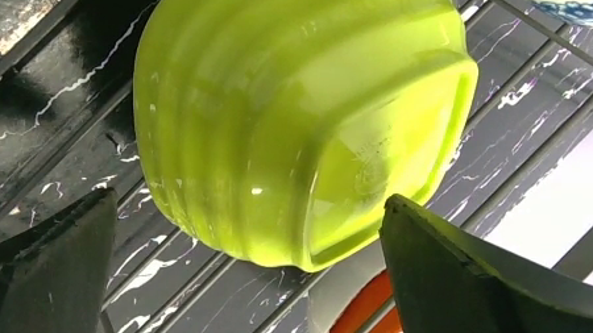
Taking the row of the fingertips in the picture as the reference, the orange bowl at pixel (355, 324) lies below it.
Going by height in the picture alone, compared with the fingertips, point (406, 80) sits higher.
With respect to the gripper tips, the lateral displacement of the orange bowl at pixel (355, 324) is 60 mm right.
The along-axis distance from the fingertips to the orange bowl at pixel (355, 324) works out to 22 mm.
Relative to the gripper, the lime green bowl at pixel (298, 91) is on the right.
